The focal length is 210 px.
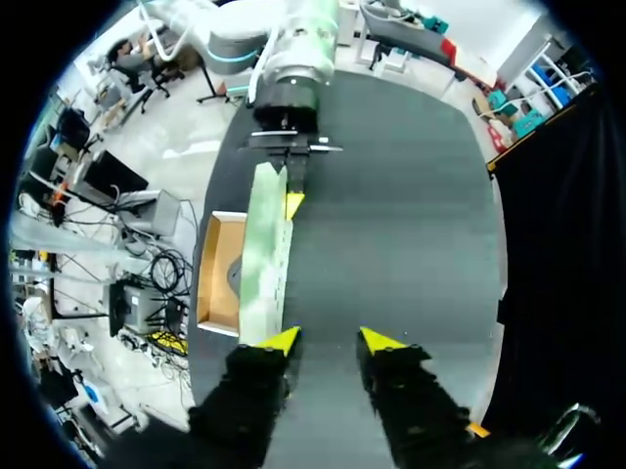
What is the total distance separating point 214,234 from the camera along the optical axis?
0.33 m

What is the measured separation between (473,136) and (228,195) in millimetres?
723

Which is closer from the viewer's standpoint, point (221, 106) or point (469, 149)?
point (469, 149)

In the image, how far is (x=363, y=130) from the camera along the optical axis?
1.342 feet

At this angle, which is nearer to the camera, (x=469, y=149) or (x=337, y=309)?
(x=337, y=309)

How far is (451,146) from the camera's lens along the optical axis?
0.43 m

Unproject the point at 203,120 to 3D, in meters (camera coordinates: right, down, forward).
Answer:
(-1.028, -1.083, 1.234)

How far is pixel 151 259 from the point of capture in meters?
0.89

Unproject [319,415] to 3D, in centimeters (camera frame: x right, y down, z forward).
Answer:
(-1.4, 32.3, 30.3)

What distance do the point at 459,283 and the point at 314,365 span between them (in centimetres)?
33.6

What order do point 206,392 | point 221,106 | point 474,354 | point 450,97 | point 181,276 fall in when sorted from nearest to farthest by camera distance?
point 206,392 < point 474,354 < point 181,276 < point 221,106 < point 450,97

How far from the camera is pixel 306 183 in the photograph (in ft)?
1.23

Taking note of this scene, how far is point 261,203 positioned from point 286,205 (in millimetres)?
77

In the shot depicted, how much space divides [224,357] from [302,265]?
0.23 m

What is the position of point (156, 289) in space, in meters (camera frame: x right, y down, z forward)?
(-0.988, 0.233, 0.874)

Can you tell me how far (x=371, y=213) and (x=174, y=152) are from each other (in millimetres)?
1679

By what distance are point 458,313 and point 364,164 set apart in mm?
373

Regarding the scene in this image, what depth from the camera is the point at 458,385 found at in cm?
33.0

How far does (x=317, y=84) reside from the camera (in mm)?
200

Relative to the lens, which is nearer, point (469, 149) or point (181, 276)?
point (469, 149)

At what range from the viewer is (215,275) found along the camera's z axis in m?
0.33

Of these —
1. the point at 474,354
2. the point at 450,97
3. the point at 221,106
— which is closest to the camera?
the point at 474,354

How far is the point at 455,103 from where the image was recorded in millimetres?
1489
